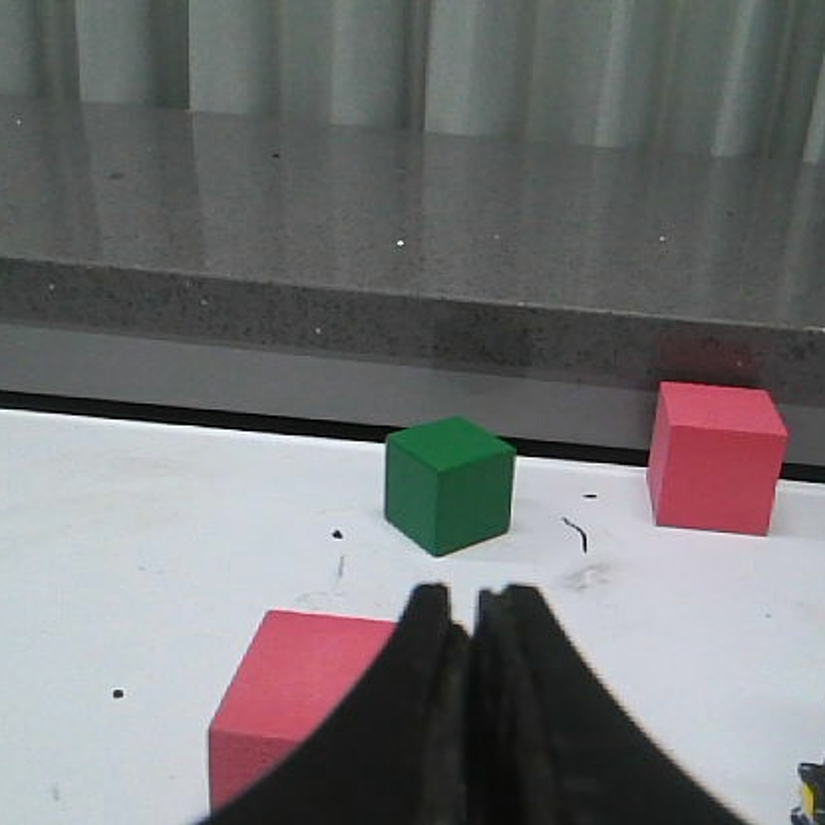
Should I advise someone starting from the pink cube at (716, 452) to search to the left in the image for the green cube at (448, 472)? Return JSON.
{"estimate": "yes"}

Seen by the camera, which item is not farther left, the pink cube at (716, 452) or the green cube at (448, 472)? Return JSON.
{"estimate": "the pink cube"}

